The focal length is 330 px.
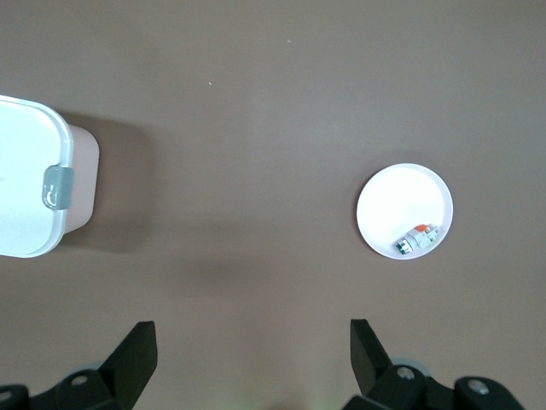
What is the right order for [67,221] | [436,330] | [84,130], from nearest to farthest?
[67,221]
[84,130]
[436,330]

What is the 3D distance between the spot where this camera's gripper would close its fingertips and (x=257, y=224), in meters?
0.49

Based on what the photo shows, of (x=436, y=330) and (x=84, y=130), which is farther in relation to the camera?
(x=436, y=330)

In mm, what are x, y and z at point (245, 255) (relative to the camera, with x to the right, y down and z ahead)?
(-59, 98, 658)

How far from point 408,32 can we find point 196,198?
506 mm

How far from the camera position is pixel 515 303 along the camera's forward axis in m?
0.66

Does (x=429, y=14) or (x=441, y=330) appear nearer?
(x=429, y=14)

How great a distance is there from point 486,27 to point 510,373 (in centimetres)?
68.9

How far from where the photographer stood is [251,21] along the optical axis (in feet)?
2.00

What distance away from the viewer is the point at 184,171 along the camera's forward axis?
641 millimetres

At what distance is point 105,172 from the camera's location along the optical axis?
2.108 ft

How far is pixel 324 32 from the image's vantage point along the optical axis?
610 millimetres

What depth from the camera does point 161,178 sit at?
2.109 ft

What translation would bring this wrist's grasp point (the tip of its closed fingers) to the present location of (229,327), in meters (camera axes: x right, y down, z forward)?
(-0.084, 0.189, 0.512)

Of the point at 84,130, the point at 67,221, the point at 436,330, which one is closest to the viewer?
the point at 67,221

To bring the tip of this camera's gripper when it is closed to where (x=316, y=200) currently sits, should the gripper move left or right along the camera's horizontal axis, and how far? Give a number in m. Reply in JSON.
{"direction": "right", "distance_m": 0.092}

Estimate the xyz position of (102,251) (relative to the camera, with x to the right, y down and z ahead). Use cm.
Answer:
(-34.6, 9.1, 66.0)

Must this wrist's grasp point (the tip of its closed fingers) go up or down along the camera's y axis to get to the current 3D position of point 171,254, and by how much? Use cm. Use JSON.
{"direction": "down", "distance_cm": 3.8}

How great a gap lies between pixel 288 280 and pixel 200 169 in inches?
11.01

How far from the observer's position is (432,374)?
683 mm

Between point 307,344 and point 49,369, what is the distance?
545mm

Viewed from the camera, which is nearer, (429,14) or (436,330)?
(429,14)

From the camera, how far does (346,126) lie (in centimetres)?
62.8

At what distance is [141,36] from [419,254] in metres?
0.67

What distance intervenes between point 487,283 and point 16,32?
103.2 centimetres

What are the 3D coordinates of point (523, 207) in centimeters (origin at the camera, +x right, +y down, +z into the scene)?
(48.7, 0.2, 64.1)

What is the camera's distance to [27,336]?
0.68 metres
